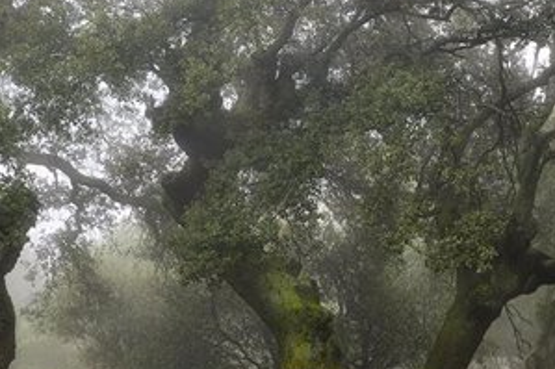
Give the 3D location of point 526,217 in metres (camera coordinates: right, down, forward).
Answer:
(4.70, 0.65, 15.32)

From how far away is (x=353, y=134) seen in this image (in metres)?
13.4

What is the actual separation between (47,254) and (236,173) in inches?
406

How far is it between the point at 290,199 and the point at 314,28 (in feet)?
19.6

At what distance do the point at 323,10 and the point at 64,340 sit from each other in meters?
12.6

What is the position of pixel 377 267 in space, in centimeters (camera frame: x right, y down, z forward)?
(238, 202, 1904)

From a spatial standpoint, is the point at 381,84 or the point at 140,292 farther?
the point at 140,292

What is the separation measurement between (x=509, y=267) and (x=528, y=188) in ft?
5.26

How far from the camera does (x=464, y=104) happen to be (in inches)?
685

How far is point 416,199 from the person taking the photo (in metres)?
12.7

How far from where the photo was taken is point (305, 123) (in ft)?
48.2

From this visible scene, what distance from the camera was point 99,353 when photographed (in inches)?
861

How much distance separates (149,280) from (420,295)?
872cm

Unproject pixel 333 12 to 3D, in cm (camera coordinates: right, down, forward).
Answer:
(121, -382, 1788)

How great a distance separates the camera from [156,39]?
1471 cm

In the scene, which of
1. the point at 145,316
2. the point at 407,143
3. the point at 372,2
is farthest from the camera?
the point at 145,316

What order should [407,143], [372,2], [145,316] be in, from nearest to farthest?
[407,143] → [372,2] → [145,316]

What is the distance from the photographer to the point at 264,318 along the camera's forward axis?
48.4 ft

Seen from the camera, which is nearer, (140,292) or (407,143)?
(407,143)

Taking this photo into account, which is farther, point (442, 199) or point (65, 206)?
point (65, 206)

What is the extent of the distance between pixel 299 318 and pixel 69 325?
35.6 ft

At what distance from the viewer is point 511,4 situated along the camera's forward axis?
49.3 feet

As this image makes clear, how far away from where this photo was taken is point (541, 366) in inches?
952
